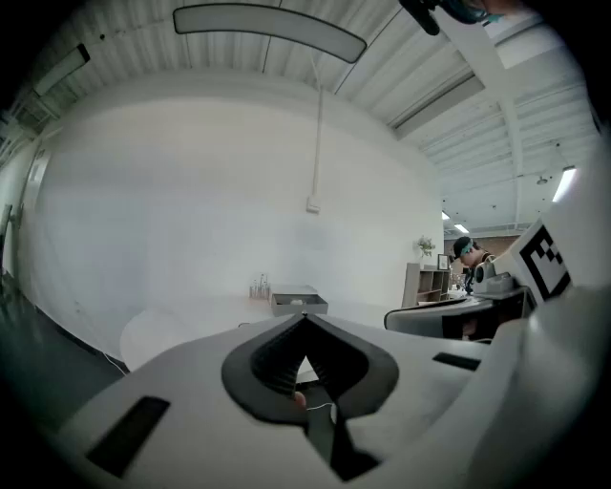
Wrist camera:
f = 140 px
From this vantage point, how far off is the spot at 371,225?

104.5 cm

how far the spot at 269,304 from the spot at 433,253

190.3 cm

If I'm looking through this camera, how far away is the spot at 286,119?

84.5 cm

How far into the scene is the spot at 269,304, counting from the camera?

68.2 cm

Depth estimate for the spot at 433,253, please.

141.3 cm

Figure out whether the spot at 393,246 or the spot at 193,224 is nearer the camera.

the spot at 193,224

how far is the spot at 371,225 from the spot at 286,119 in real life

101.4 cm

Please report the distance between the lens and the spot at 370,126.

113.1 cm

